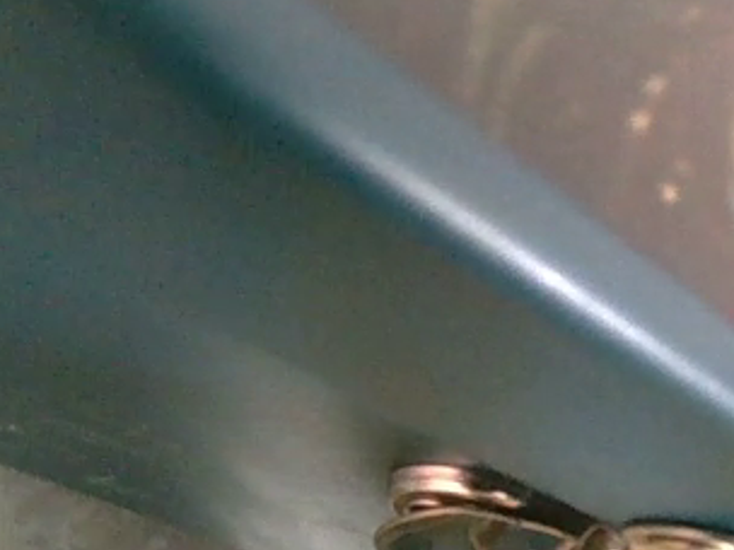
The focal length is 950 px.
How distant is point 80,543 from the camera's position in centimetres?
10.4

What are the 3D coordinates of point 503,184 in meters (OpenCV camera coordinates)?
(0.006, -0.004, 0.043)

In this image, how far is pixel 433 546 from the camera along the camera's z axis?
0.074 metres

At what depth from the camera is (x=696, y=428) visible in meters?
0.049

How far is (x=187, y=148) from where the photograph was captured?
41 mm

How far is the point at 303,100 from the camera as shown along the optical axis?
0.039m

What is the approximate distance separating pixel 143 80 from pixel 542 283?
19mm

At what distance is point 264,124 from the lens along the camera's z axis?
0.127 ft

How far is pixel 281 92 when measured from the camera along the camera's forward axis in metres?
0.038

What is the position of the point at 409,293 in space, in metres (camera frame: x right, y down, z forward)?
(0.002, 0.001, 0.045)

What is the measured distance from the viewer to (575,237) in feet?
0.147

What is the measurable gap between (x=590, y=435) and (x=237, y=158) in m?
0.026

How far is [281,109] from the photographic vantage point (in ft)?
0.126

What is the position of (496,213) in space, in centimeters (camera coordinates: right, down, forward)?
(0.6, -0.3, 4.2)
